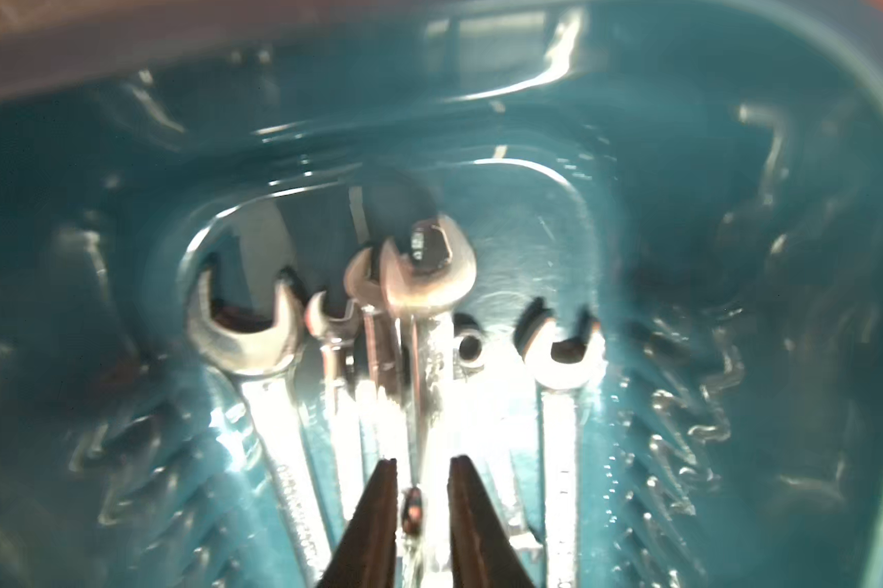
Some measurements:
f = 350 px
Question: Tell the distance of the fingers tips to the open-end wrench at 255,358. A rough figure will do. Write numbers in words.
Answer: sixty millimetres

